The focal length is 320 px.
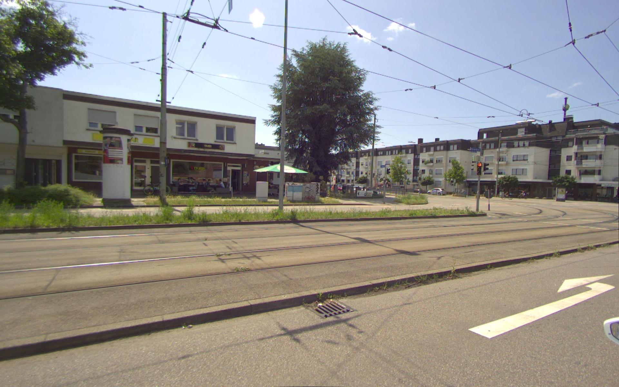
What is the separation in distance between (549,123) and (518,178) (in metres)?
14.2

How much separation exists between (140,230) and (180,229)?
38.9 inches

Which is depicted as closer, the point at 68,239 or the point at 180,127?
the point at 68,239

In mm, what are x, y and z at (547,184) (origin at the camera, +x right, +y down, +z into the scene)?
(49502, -2209, 66723)

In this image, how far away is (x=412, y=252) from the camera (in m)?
6.95

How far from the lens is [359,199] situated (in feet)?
92.3

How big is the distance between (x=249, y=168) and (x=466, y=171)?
61792 millimetres

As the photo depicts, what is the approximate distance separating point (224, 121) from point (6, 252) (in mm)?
23260

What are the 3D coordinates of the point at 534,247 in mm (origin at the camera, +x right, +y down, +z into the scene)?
(5576, 1234, 7953)

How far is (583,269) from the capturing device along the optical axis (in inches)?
246

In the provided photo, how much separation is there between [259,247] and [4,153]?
25.4 meters

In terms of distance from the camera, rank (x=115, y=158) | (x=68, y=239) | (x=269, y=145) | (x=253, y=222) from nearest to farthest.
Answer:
1. (x=68, y=239)
2. (x=253, y=222)
3. (x=115, y=158)
4. (x=269, y=145)

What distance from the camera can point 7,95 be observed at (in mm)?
15032

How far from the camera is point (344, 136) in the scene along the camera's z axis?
125ft

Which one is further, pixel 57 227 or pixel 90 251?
pixel 57 227

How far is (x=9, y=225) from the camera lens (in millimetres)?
7833

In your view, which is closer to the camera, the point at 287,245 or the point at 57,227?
the point at 287,245

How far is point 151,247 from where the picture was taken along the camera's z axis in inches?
256

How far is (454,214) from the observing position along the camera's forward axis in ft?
54.4

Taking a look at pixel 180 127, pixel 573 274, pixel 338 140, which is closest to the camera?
pixel 573 274

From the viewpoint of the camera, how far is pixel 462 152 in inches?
2950

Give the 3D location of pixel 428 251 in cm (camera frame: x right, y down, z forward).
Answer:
(260, 118, 705)

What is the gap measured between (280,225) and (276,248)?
11.2 feet
